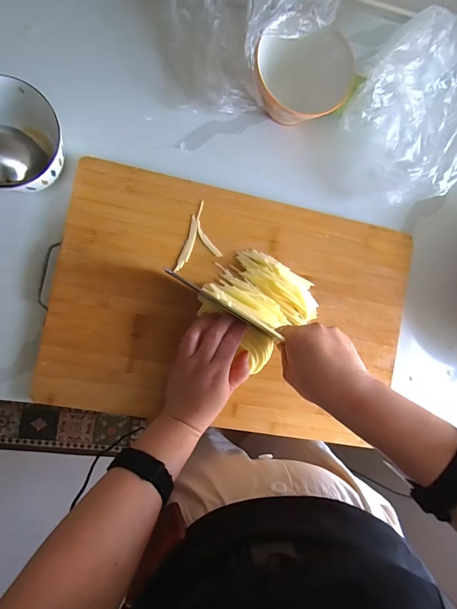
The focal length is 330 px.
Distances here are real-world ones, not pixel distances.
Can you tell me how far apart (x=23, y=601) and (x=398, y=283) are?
0.525 m

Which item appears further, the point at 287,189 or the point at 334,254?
the point at 287,189

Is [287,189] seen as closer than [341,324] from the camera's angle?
No

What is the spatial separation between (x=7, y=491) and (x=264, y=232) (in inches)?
62.62

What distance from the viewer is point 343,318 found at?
472 mm

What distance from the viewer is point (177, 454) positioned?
1.208ft

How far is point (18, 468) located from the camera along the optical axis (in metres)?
1.424

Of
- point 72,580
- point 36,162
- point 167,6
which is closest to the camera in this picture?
point 72,580

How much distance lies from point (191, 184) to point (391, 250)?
0.302 m

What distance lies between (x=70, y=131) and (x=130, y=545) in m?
0.488

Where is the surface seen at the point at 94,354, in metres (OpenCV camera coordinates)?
(-0.169, 0.063, 0.419)

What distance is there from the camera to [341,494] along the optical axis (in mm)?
367

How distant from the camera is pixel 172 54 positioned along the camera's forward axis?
461 mm

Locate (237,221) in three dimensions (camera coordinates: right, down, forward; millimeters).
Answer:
(12, -113, 454)

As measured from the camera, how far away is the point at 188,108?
45.5cm

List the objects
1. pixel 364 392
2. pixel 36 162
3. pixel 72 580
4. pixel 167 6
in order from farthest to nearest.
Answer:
1. pixel 167 6
2. pixel 36 162
3. pixel 364 392
4. pixel 72 580

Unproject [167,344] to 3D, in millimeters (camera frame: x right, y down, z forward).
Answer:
(-80, 53, 436)

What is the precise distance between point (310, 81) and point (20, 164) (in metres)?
0.382

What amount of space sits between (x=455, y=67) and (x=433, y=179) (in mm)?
118

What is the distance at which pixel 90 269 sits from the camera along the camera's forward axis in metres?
0.421

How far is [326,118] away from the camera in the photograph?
1.523ft

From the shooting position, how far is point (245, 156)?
496mm
